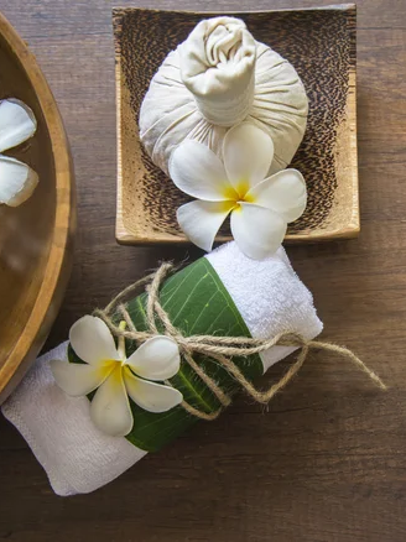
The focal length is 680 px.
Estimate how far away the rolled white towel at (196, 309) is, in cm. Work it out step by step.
Opposite edges: (31, 448), (296, 272)
Physical size: about 26.3 cm
Size in pixels = sqrt((296 - 31)^2 + (448 - 272)^2) = 318 px
Depth = focal length * physical size / size in pixels = 680 * 26.3 / 318 = 56.2 cm
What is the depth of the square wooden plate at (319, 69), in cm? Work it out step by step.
Opposite edges: (116, 124), (357, 124)
Physical size: about 22.0 cm
Size in pixels = 357 - 116 = 241 px
Depth = focal length * physical size / size in pixels = 680 * 22.0 / 241 = 62.1 cm
